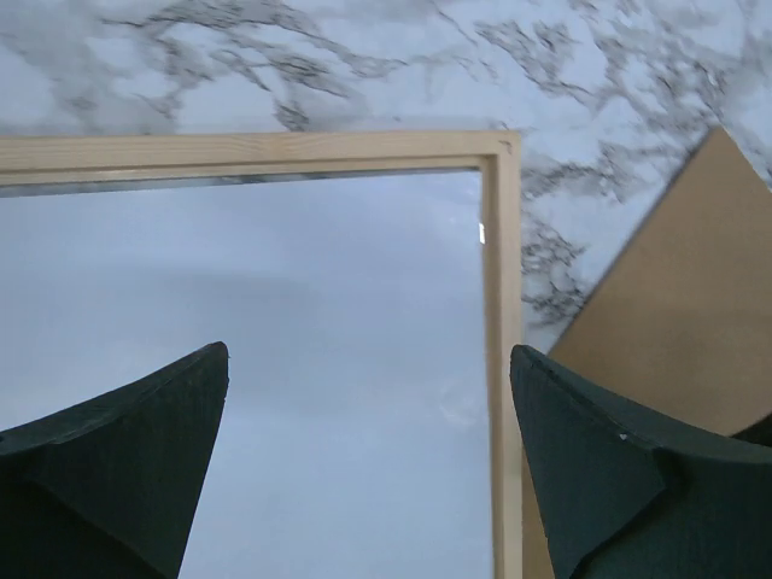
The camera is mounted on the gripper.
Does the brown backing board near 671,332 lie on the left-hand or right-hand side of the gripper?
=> right
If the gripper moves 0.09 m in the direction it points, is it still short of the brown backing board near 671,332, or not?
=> yes
